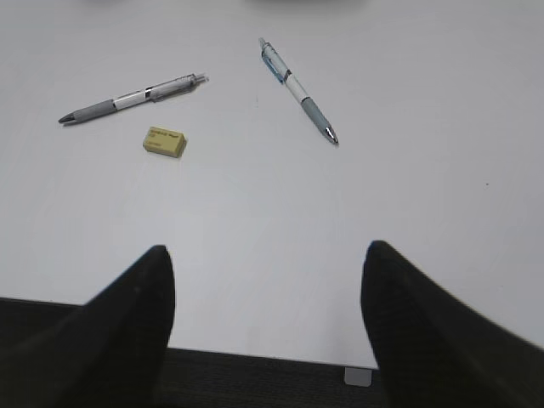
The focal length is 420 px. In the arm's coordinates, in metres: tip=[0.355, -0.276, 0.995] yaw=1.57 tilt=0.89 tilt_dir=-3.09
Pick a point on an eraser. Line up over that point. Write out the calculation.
Eraser: at (165, 142)
Going straight down, the gripper lands at: (283, 350)
Offset right in the picture ≈ -0.103 m
Offset up in the picture ≈ 0.179 m
Picture right, in the arm's axes = (cos(yaw), sin(yaw)) = (cos(1.57), sin(1.57)) = (0.001, 1.000)
Picture up, in the arm's axes = (-sin(yaw), cos(yaw)) = (-1.000, 0.001)
Move = offset right × picture right + offset up × picture up = -0.103 × (0.001, 1.000) + 0.179 × (-1.000, 0.001) = (-0.179, -0.103) m
Goal = tip + move = (0.355, -0.276) + (-0.179, -0.103) = (0.176, -0.379) m
Length of the move = √((-0.179)² + (-0.103)²) = 0.207 m
Lined up already (within 0.02 m)? 0.207 ≥ 0.02, so no
